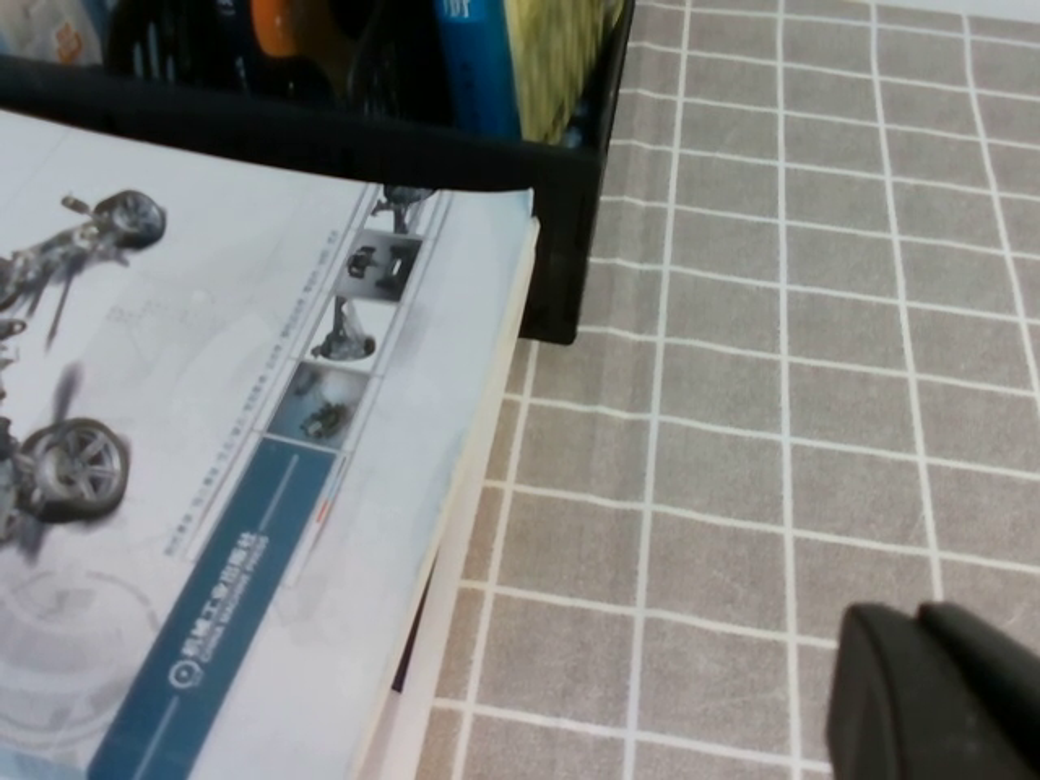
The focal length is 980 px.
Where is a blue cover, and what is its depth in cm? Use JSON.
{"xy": [475, 28], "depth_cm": 35.3}
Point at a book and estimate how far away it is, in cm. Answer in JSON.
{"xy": [254, 358], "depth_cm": 28.1}
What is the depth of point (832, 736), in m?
0.119
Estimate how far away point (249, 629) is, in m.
0.234
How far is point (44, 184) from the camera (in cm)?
31.6
